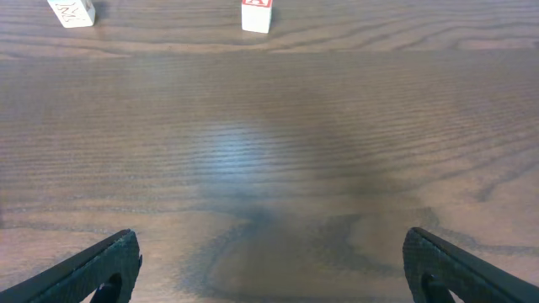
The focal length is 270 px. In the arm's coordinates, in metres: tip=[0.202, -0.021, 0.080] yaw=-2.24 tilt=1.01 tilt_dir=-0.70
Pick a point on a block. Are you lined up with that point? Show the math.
Block: pixel (249, 22)
Going straight down, the gripper lands at: (259, 286)
Offset right in the image ≈ -0.018 m
Offset up in the image ≈ 0.257 m
Image right, in the arm's axes = (cos(yaw), sin(yaw)) = (cos(-2.24), sin(-2.24)) = (-0.620, -0.784)
Image up, in the arm's axes = (-sin(yaw), cos(yaw)) = (0.784, -0.620)
Move = offset right × image right + offset up × image up = -0.018 × (-0.620, -0.784) + 0.257 × (0.784, -0.620) = (0.213, -0.145) m
Target = tip + move = (0.202, -0.021) + (0.213, -0.145) = (0.415, -0.166) m
Distance to move = √(0.213² + (-0.145)²) = 0.258 m
Lined up (within 0.02 m)? 0.258 ≥ 0.02, so no
